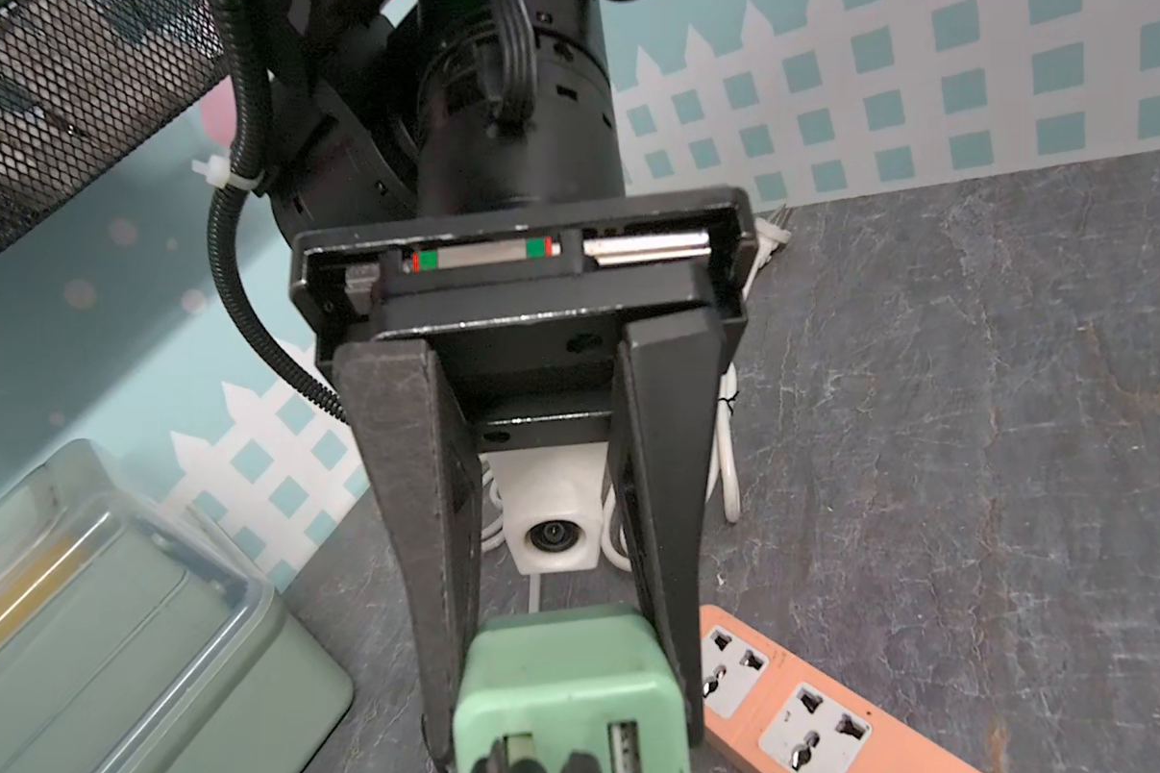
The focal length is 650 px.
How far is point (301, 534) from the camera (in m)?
0.669
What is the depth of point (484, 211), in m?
0.149
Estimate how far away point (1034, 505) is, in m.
0.313
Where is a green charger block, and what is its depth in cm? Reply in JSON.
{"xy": [572, 732], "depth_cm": 10.9}
